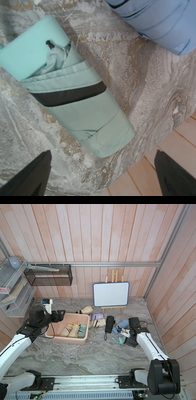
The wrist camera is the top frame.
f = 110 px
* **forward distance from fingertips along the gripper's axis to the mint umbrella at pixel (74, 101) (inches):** 1.0
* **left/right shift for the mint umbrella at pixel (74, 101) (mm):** 28 to the left
